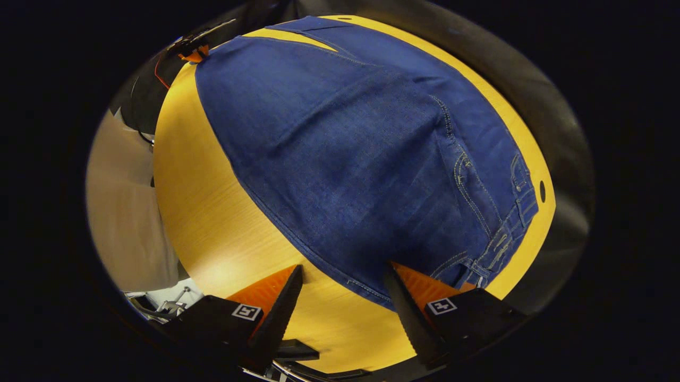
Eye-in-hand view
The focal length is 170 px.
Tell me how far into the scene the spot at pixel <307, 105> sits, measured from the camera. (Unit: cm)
13.9 cm
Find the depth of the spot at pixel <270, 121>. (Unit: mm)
137 mm
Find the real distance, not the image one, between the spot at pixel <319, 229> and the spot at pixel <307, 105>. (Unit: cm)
12.9 cm
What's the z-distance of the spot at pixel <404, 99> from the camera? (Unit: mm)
131 mm
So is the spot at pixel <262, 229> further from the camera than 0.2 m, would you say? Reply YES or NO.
NO
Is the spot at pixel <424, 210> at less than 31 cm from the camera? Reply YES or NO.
YES
